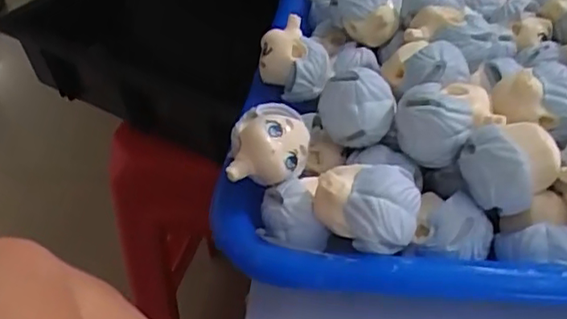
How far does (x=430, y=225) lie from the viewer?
0.162 metres

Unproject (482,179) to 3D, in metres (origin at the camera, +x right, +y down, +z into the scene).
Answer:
(0.051, 0.005, 0.153)

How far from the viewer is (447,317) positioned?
0.157 meters

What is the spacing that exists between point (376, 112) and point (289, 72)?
0.045 meters

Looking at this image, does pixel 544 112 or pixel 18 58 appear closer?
pixel 544 112

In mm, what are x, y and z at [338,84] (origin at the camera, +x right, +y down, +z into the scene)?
(17, -23, 182)

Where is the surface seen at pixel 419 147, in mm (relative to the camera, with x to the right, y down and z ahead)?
(39, -4, 172)

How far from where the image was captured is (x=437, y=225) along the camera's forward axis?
0.160 metres

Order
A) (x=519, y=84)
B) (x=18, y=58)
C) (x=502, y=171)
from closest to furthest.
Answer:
(x=502, y=171)
(x=519, y=84)
(x=18, y=58)

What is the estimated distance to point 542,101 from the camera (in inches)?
6.83

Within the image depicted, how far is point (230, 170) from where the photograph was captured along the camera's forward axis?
0.167m

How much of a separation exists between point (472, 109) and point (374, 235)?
0.049m

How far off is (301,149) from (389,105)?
0.032 metres

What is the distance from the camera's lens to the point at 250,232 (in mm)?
169

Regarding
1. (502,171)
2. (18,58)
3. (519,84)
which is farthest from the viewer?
(18,58)

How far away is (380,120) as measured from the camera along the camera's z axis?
17.8 cm

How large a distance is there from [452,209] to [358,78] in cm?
4.7

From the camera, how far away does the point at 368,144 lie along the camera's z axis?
0.599 ft

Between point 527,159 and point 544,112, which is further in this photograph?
point 544,112

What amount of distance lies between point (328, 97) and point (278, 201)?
0.132ft

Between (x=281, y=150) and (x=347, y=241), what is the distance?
0.101 feet

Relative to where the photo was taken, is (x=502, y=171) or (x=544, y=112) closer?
(x=502, y=171)

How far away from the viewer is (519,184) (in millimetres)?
151
